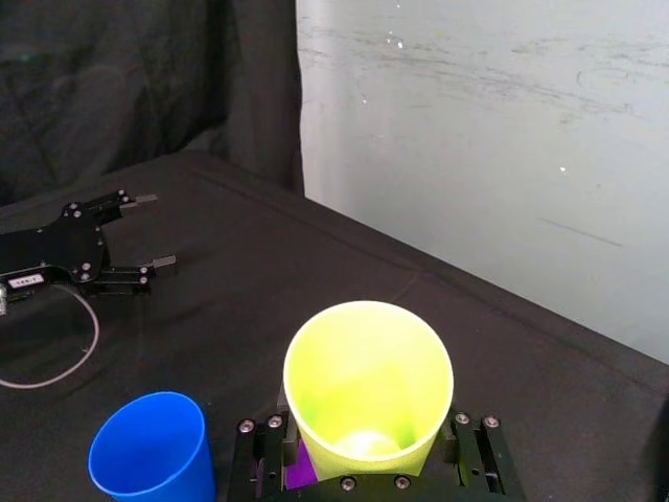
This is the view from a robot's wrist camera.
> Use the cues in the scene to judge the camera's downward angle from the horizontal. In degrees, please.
approximately 35°
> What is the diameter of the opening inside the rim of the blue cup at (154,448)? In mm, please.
approximately 59 millimeters
